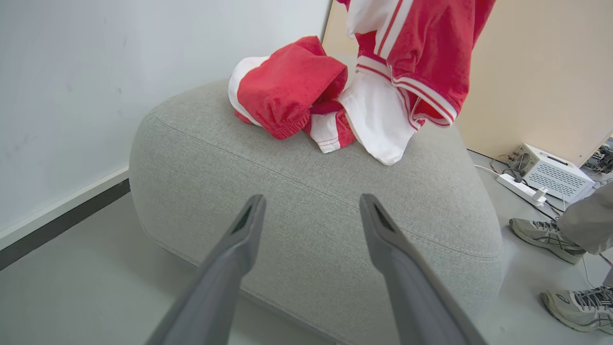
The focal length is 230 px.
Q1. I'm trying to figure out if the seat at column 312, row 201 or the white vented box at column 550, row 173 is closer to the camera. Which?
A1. the seat

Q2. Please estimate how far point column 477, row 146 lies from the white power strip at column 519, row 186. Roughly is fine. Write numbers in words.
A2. thirty-three centimetres

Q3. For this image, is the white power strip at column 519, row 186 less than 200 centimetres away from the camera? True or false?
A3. true

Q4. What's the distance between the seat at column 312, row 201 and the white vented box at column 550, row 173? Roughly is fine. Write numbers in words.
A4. one hundred forty-nine centimetres

